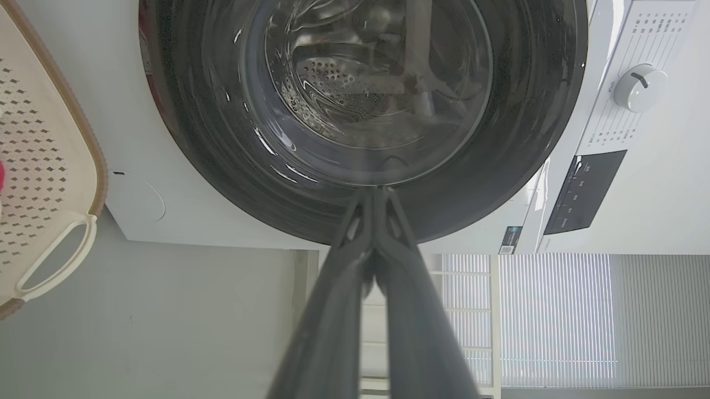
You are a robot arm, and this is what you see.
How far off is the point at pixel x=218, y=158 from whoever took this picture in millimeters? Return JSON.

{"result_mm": 463}

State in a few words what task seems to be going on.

Possibly opening or closing a washing machine door

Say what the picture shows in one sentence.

A gripper points at the round, dark-rimmed glass door of a white front-loading washing machine, with part of a cream perforated basket at the left and window blinds at the lower right.

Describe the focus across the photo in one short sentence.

The gripper in the foreground is blurry, while the appliance behind it is sharper.

